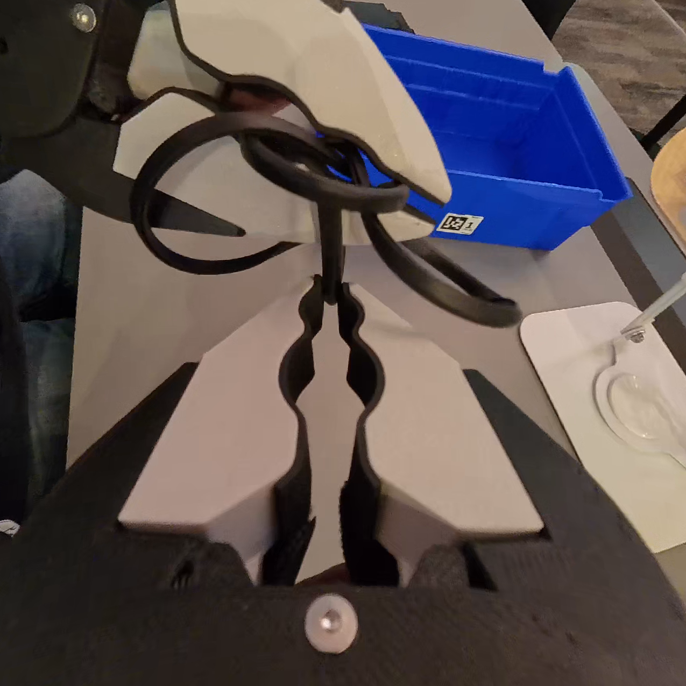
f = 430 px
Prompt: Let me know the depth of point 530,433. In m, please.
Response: The camera is 0.081 metres from point 530,433.

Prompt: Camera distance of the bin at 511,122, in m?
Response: I'd estimate 0.558 metres.

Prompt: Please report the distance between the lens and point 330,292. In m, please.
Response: That's 0.130 metres.

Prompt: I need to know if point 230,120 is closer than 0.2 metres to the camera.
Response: Yes

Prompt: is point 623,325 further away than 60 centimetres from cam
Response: No

